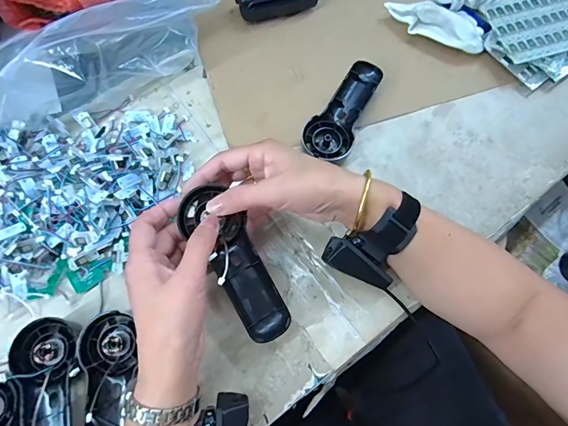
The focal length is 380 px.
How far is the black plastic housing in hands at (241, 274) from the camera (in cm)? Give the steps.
Opposite edges: (190, 190), (286, 331)
True size ≈ 15.7 cm
Size in the image = √((286 − 190)² + (331 − 190)²) = 171 px
Distance = focal length × true size / size in the image = 380 × 15.7 / 171 = 34.9 cm
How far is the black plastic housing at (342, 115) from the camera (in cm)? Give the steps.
Opposite edges: (362, 60), (318, 158)
True size ≈ 13.2 cm
Size in the image = √((362 − 318)² + (158 − 60)²) = 107 px
Distance = focal length × true size / size in the image = 380 × 13.2 / 107 = 46.9 cm
